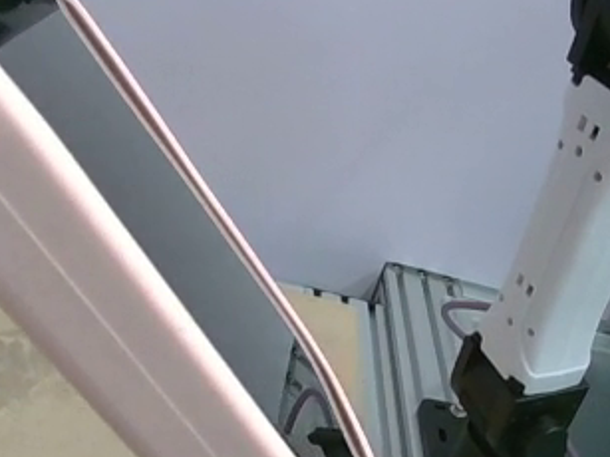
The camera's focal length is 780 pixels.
Report the depth value at the spot at (x=519, y=328). Roughly is fine. about 48 cm
distance from camera to the spot at (x=513, y=231)? Roughly is fine. about 86 cm
how far past the spot at (x=132, y=289) is the spot at (x=579, y=271), depth-wise
Roughly is fine. about 38 cm
How far off is the spot at (x=2, y=328) from whoever took this picture? Roughly is fine. about 61 cm
